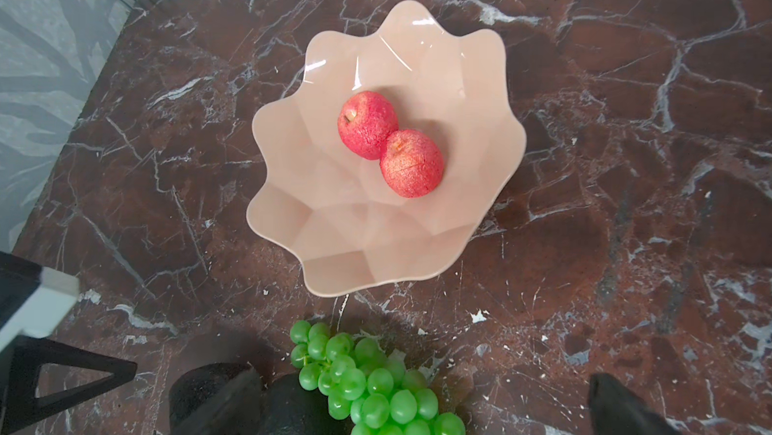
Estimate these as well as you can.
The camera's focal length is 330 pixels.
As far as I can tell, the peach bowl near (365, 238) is 307 mm from the camera.
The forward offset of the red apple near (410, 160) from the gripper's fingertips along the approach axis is 200 mm.
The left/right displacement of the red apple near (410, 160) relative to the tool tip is 12 mm to the left.
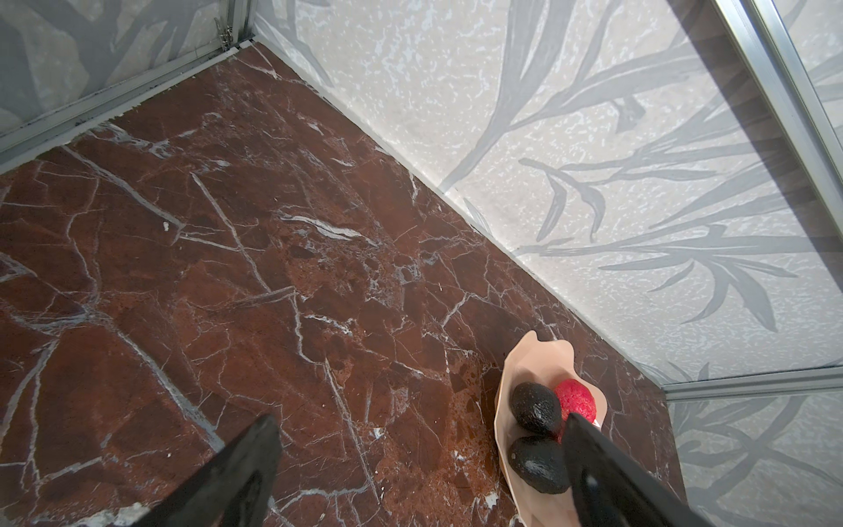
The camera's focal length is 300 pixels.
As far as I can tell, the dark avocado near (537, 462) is 361 mm from the camera.
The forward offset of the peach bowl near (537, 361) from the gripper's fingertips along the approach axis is 279 mm.
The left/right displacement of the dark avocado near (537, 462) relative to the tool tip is 144 mm to the right.
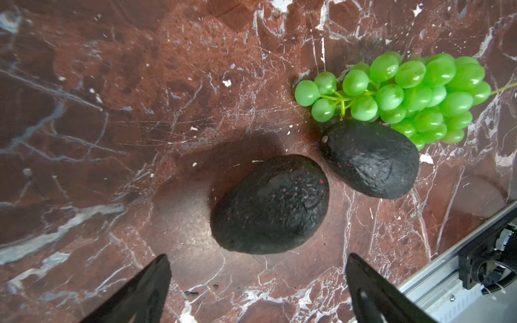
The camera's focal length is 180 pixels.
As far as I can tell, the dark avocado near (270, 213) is 111 mm from the camera.
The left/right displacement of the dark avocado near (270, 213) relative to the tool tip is 8 mm to the right.
